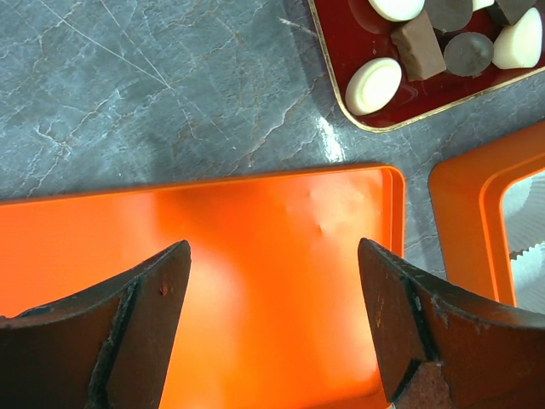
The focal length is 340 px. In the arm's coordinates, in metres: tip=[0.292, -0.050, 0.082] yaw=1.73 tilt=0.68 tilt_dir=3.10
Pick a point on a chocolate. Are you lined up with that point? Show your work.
Chocolate: pixel (415, 40)
Spot straight below the gripper: (256, 210)
Error right in the picture ≈ 0.091 m
Error up in the picture ≈ 0.102 m
Picture right, in the arm's axes = (cos(yaw), sin(yaw)) = (cos(1.73), sin(1.73)) = (-0.159, 0.987)
Picture up, in the arm's axes = (-sin(yaw), cos(yaw)) = (-0.987, -0.159)
Move = error right * picture right + error up * picture up = 0.091 * (-0.159, 0.987) + 0.102 * (-0.987, -0.159) = (-0.115, 0.074) m
New position = tip + move = (0.292, -0.050) + (-0.115, 0.074) = (0.177, 0.024) m
Distance to move = sqrt((-0.115)^2 + 0.074^2) = 0.137 m
Lined up (within 0.02 m)? 0.137 >= 0.02, so no
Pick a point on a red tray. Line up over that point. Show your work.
Red tray: pixel (352, 33)
Spot straight below the gripper: (256, 210)
Error right in the picture ≈ 0.060 m
Error up in the picture ≈ 0.108 m
Picture right, in the arm's axes = (cos(yaw), sin(yaw)) = (cos(1.73), sin(1.73)) = (-0.159, 0.987)
Picture up, in the arm's axes = (-sin(yaw), cos(yaw)) = (-0.987, -0.159)
Move = error right * picture right + error up * picture up = 0.060 * (-0.159, 0.987) + 0.108 * (-0.987, -0.159) = (-0.116, 0.042) m
New position = tip + move = (0.292, -0.050) + (-0.116, 0.042) = (0.176, -0.008) m
Distance to move = sqrt((-0.116)^2 + 0.042^2) = 0.123 m
Already lined up (within 0.02 m)? 0.123 >= 0.02, so no
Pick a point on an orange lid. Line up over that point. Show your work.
Orange lid: pixel (273, 334)
Spot straight below the gripper: (256, 210)
Error right in the picture ≈ 0.012 m
Error up in the picture ≈ -0.096 m
Picture right, in the arm's axes = (cos(yaw), sin(yaw)) = (cos(1.73), sin(1.73)) = (-0.159, 0.987)
Picture up, in the arm's axes = (-sin(yaw), cos(yaw)) = (-0.987, -0.159)
Move = error right * picture right + error up * picture up = 0.012 * (-0.159, 0.987) + (-0.096) * (-0.987, -0.159) = (0.093, 0.027) m
New position = tip + move = (0.292, -0.050) + (0.093, 0.027) = (0.385, -0.023) m
Distance to move = sqrt(0.093^2 + 0.027^2) = 0.097 m
Already lined up (within 0.02 m)? 0.097 >= 0.02, so no
